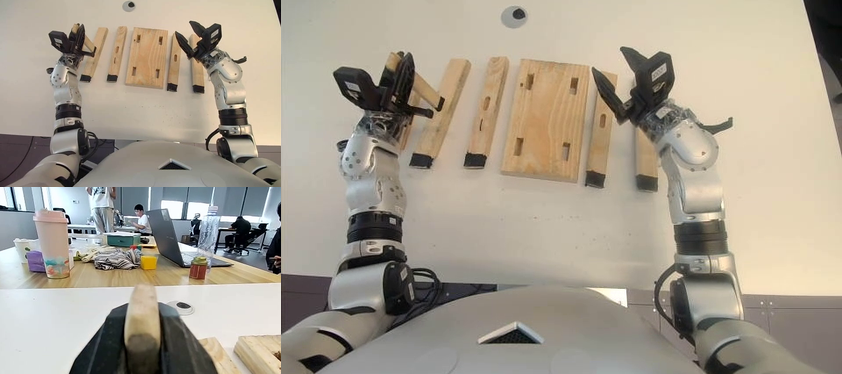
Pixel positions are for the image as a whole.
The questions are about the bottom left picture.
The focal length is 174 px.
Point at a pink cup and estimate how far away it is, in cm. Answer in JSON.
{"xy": [53, 242], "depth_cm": 39.1}
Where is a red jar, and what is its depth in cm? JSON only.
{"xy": [198, 267], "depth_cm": 45.9}
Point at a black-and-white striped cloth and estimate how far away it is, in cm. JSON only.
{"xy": [117, 259], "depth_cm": 55.4}
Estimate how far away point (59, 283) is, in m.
0.402
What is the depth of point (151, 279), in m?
0.456
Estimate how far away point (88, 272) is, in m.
0.481
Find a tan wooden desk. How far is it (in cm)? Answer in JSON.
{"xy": [2, 272], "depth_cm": 44.5}
